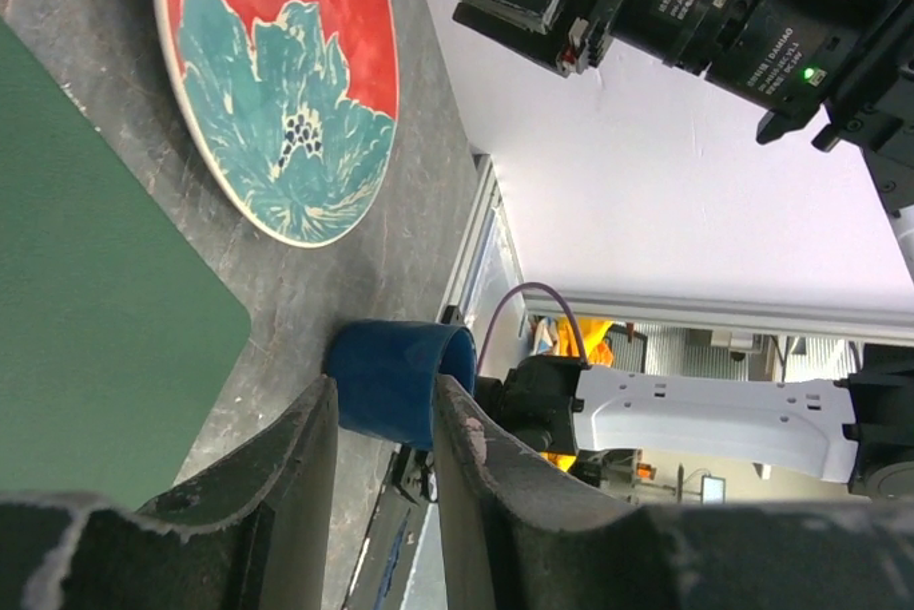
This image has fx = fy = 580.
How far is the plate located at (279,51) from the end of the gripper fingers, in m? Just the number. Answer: 0.241
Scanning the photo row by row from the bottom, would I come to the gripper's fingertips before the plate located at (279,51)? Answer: yes
